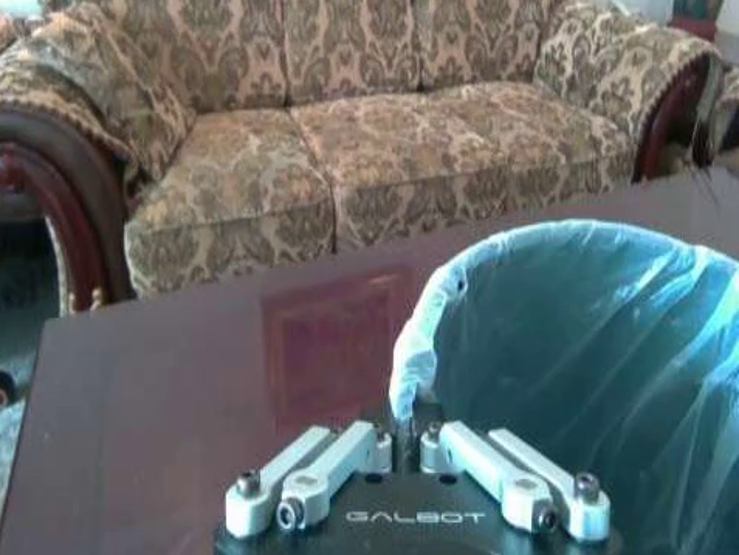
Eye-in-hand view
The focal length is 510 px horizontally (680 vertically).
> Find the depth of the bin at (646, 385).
I'd say 29.3 cm.
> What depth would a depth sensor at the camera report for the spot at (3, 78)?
It's 114.1 cm away.
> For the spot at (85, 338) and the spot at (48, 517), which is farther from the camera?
The spot at (85, 338), it's more distant.
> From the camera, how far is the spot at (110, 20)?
I'd say 141.2 cm.
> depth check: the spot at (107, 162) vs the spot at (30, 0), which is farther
The spot at (30, 0) is the farther one.
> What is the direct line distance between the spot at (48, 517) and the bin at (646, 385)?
61.5 cm or so.
